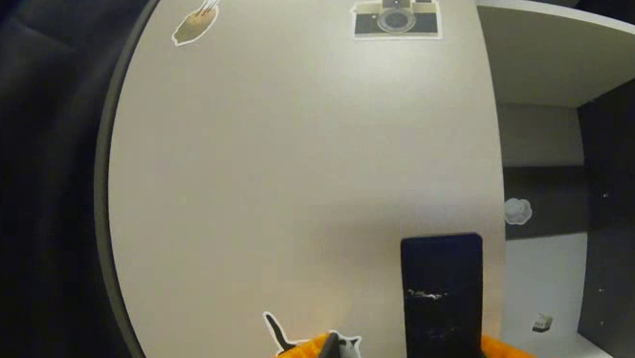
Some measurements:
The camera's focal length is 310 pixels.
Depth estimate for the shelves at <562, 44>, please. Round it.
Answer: The depth is 17 centimetres.
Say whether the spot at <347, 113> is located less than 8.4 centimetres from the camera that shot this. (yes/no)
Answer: No
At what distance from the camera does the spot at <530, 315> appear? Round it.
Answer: I'd estimate 36 centimetres.
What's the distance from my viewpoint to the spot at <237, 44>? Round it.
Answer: Close to 16 centimetres.
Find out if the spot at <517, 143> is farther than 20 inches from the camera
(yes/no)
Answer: No
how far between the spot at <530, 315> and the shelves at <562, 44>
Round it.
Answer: approx 46 centimetres
